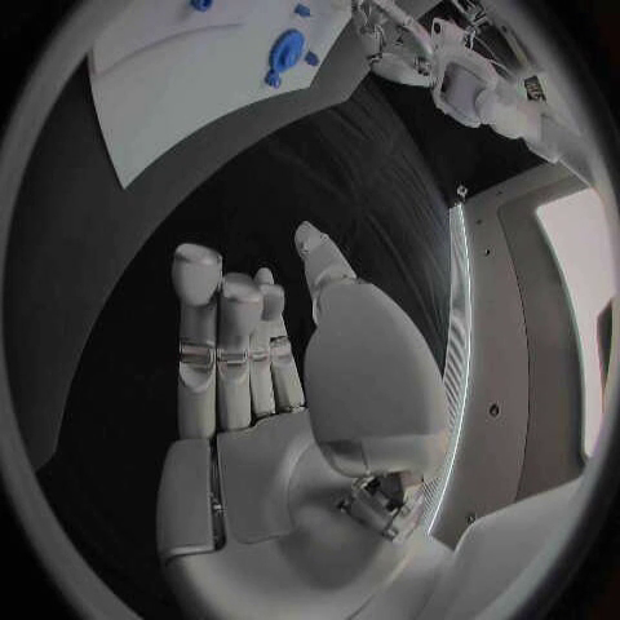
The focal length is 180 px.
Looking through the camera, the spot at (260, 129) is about 28.8 cm away.
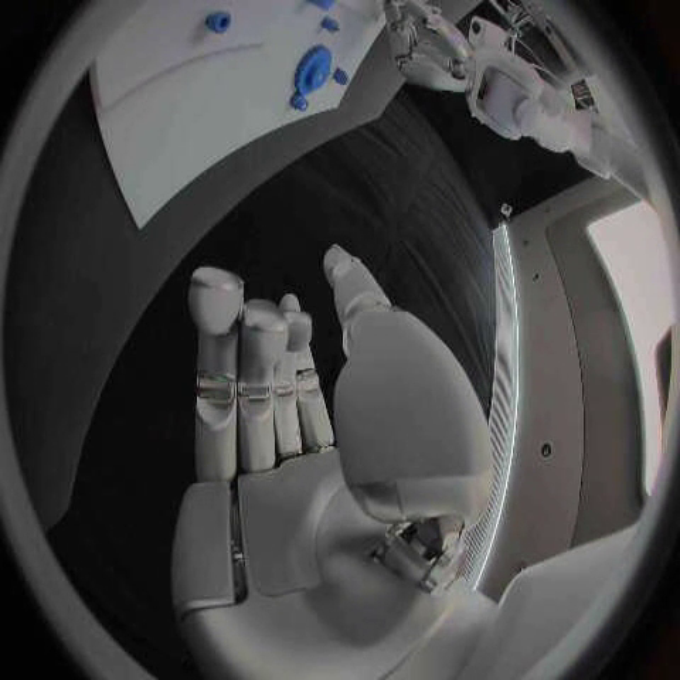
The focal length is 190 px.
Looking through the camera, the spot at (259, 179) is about 28.8 cm away.
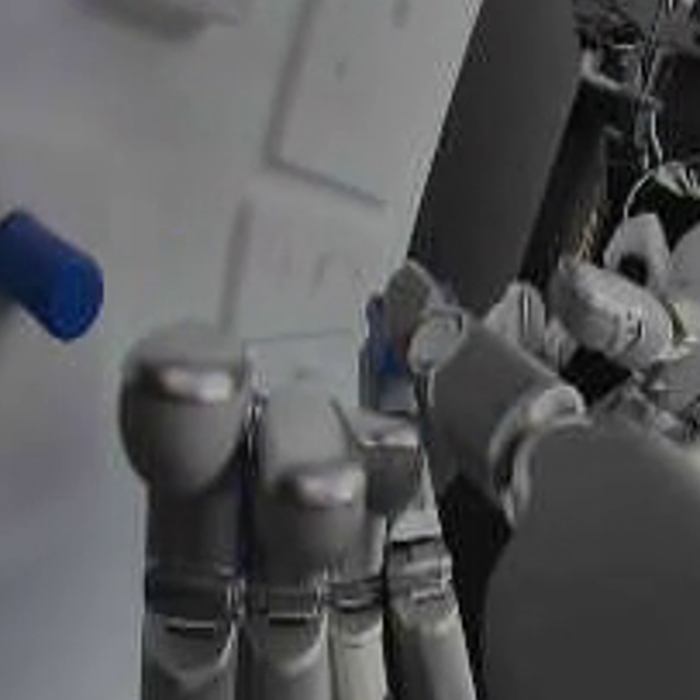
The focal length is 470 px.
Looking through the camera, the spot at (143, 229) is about 16.4 cm away.
